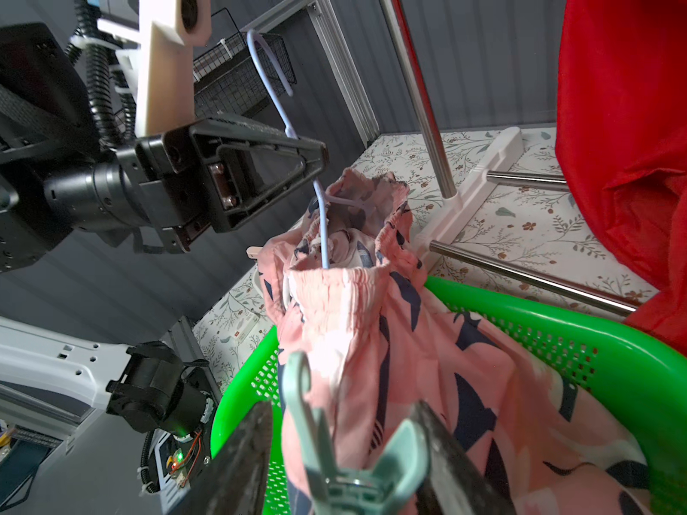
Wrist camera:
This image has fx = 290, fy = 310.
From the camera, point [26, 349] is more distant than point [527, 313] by 8.8 centimetres.
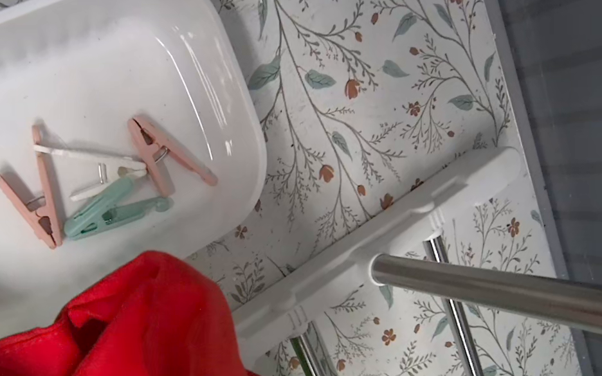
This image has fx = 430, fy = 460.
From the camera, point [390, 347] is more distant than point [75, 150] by 16.3 centimetres.
